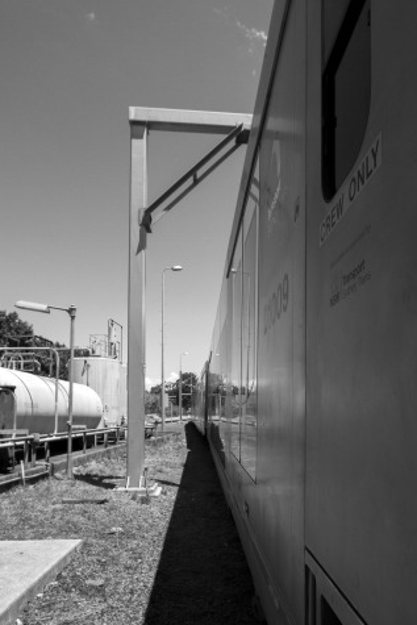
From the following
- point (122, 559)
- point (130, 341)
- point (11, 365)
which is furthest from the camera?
point (11, 365)

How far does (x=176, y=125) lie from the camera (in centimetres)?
933

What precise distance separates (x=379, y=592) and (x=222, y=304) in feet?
22.1

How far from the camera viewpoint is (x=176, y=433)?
3009 centimetres

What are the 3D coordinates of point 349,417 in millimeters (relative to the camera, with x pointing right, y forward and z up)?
(371, 1400, -277)

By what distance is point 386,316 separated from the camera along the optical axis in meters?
1.17

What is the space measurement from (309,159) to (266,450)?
61.5 inches

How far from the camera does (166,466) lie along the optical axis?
1363cm

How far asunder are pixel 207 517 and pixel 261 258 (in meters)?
4.98

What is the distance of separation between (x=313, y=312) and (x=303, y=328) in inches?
7.0

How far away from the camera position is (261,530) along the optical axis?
3134mm

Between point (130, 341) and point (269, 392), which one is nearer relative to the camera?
point (269, 392)

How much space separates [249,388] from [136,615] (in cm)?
184

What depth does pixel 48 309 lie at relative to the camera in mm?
11518

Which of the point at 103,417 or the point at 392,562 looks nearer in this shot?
the point at 392,562

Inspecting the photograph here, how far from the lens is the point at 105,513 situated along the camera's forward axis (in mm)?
7293

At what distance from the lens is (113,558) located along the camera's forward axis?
17.0 feet

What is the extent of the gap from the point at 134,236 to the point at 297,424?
746 cm

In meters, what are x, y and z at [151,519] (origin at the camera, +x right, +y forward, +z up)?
(-0.76, 7.12, -2.76)

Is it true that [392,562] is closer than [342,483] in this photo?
Yes

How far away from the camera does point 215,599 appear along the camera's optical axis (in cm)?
411

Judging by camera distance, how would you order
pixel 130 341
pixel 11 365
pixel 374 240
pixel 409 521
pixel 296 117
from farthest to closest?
pixel 11 365 > pixel 130 341 > pixel 296 117 > pixel 374 240 > pixel 409 521

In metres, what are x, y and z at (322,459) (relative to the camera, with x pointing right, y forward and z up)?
(0.36, 1.67, -0.46)
